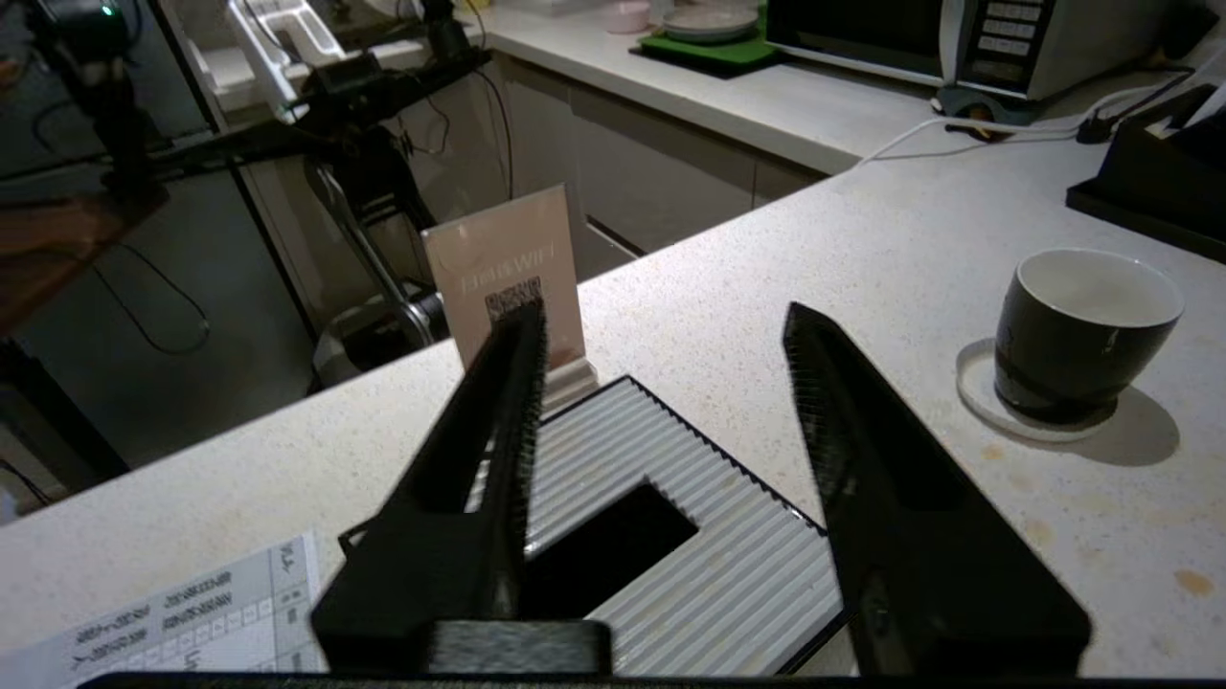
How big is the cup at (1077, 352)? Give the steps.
Real size ≈ 12.0 cm
Edge pixels: (1054, 423), (1111, 254)
Size in the image = √((1111 - 1054)² + (423 - 254)²) = 178 px
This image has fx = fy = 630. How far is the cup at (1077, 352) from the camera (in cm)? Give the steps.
Depth = focal length × real size / size in the image = 630 × 12.0 / 178 = 42.5 cm
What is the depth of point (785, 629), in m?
0.181
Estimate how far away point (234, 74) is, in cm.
133.8
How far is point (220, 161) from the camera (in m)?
1.105
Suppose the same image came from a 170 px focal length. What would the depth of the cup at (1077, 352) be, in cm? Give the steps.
Depth = focal length × real size / size in the image = 170 × 12.0 / 178 = 11.5 cm
